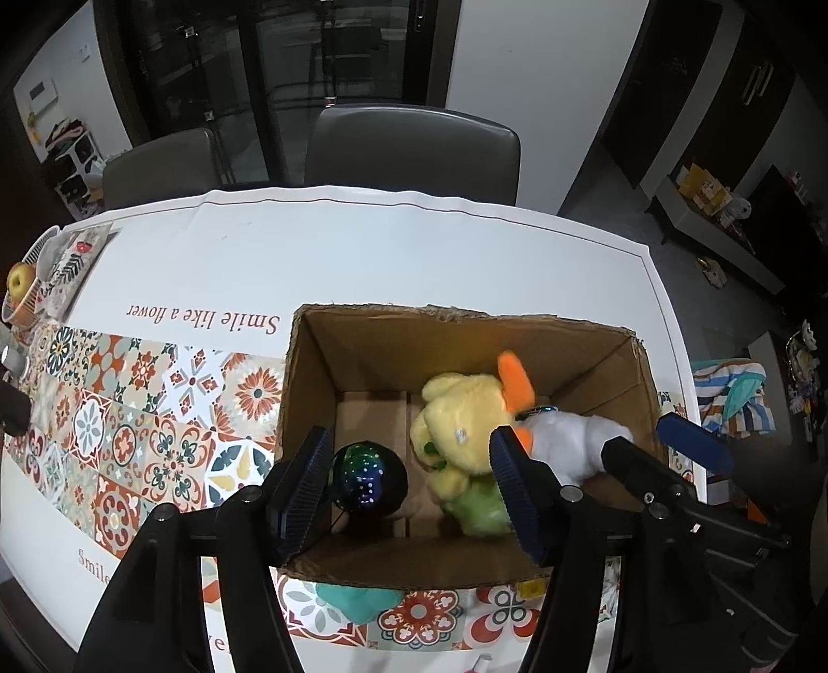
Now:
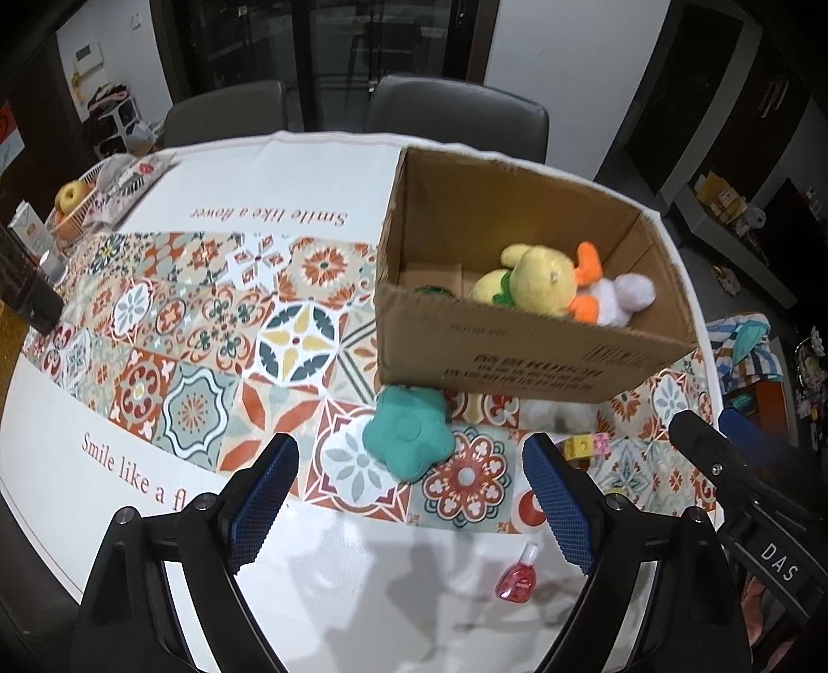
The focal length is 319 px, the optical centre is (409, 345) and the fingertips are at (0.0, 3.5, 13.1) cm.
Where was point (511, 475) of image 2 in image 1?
[463, 606]
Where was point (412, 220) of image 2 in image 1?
[333, 360]
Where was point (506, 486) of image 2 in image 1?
[458, 616]
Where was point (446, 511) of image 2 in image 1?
[401, 638]
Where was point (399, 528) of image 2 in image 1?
[361, 649]
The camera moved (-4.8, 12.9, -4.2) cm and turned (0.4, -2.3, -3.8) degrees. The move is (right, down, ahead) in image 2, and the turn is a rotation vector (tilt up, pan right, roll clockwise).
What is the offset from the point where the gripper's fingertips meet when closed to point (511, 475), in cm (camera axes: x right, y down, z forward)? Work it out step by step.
In image 1: (463, 606)
Lens distortion: too large to triangulate
Depth ≈ 26.2 cm
Right of the camera ≈ 9.2 cm
Down from the camera ≈ 11.8 cm
Offset = (right, down, depth) − fingertips = (9.2, 11.8, 26.2) − (0.0, 3.5, 13.1) = (9.2, 8.3, 13.1) cm
If I closed now, would that point be between the fingertips? no
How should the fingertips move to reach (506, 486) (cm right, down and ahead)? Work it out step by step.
In image 1: (458, 616)
Lens distortion: too large to triangulate
Depth ≈ 25.7 cm
Right of the camera ≈ 8.7 cm
Down from the camera ≈ 12.7 cm
Offset = (right, down, depth) − fingertips = (8.7, 12.7, 25.7) − (0.0, 3.5, 13.1) = (8.7, 9.2, 12.6) cm
If I closed now, would that point be between the fingertips? no
